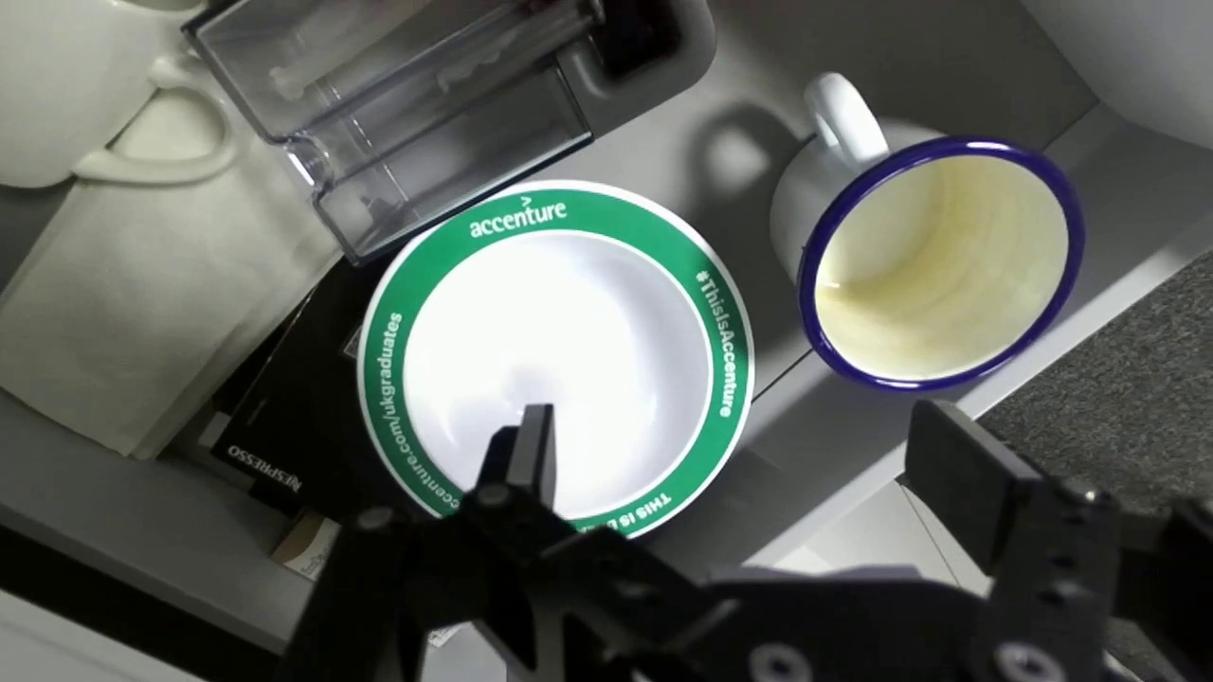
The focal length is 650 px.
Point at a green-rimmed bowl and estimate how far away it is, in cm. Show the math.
Location: (570, 360)
Edge pixels: (361, 331), (753, 376)
Span in pixels = √((753 - 361)² + (376 - 331)²) = 395 px
Actual span ≈ 16.3 cm
Depth = focal length · actual span / span in pixels = 650 · 16.3 / 395 = 26.8 cm
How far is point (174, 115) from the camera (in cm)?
25.1
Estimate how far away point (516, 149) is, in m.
0.213
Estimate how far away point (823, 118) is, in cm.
24.0
